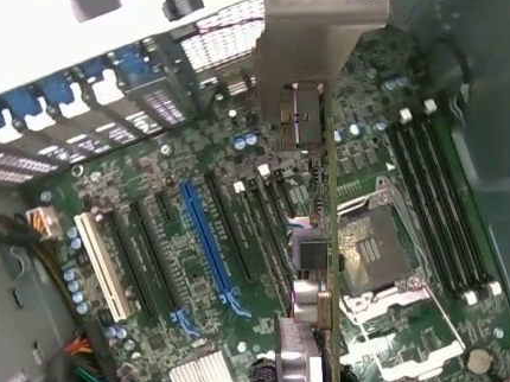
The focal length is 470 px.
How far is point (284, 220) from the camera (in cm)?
36.2
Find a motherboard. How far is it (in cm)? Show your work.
Location: (180, 222)
Opposite edges: (102, 325), (472, 201)
Span in pixels = √((472 − 102)² + (325 − 201)²) = 390 px
Physical span ≈ 30.6 cm
Distance = focal length × physical span / span in pixels = 470 × 30.6 / 390 = 36.9 cm
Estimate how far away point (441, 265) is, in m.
0.364
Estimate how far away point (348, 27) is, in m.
0.097
